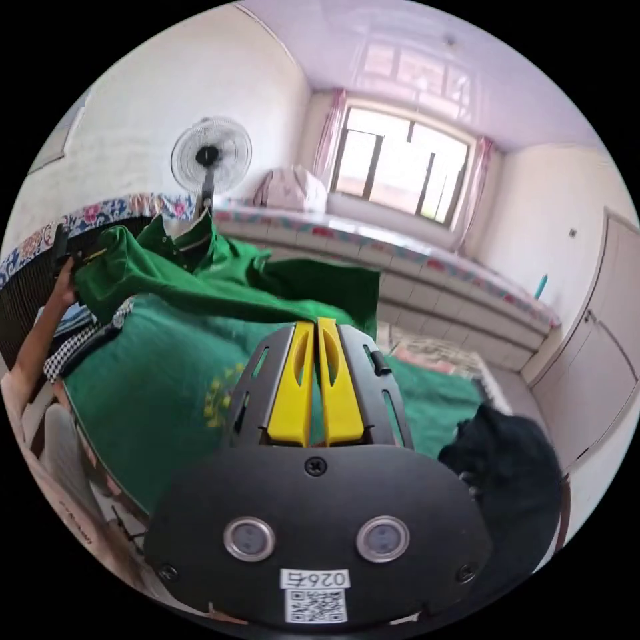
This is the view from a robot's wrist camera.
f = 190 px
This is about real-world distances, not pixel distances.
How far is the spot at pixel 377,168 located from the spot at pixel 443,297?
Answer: 3.4 m.
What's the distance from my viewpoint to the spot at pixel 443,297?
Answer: 1.5 m.
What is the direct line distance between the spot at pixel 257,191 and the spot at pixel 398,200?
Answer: 2.8 m.
